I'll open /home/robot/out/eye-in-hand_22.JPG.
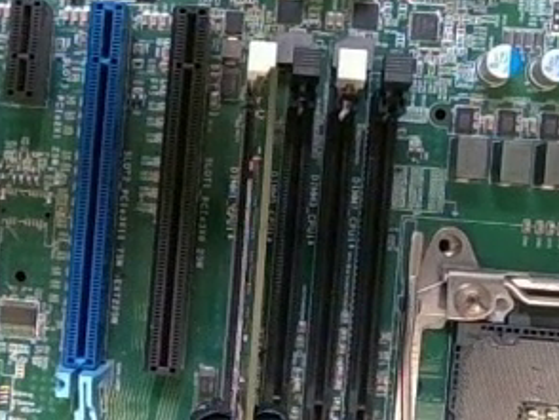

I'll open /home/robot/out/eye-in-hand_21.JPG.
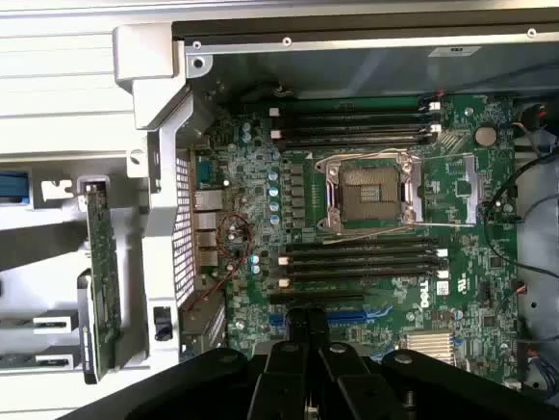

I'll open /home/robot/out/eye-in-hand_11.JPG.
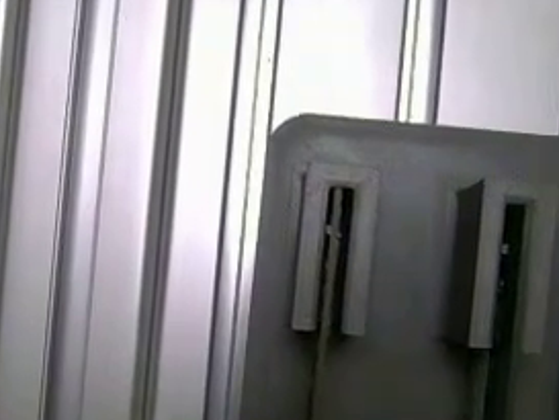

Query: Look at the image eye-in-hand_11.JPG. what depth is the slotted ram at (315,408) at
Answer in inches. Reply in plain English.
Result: Roughly 7.2 inches.
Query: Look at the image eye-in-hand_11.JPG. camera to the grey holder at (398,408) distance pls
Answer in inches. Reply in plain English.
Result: Approximately 7.3 inches.
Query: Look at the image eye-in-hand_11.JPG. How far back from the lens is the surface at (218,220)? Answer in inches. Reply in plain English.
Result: 7.7 inches or so.
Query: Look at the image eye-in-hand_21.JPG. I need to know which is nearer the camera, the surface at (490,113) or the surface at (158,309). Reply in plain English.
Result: It looks like the surface at (158,309) is nearer.
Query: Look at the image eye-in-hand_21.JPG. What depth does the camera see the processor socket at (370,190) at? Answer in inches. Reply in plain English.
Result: About 14.2 inches from the camera.
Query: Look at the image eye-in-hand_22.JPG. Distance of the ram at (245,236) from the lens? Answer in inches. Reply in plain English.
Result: The ram at (245,236) sits about 7.4 inches away.
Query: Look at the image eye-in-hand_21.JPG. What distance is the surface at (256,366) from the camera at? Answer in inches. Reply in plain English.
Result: Estimated at 4.2 inches.
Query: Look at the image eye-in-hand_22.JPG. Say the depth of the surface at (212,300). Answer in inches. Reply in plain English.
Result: Looks like 7.4 inches.
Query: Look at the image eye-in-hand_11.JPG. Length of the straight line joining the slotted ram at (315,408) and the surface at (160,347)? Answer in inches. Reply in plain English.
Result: The distance is about 1.6 inches.
